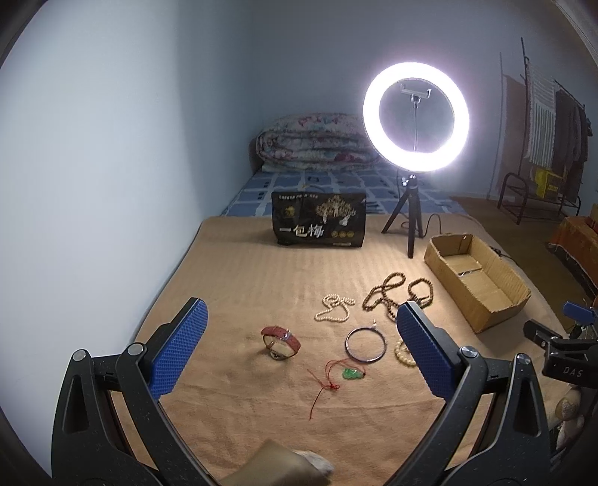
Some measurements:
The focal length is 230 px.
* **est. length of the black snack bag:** 236 millimeters
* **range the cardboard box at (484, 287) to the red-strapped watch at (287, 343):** 467 millimeters
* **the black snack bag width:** 133 millimeters
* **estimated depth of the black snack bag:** 582 millimeters
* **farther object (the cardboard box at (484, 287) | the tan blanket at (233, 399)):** the cardboard box
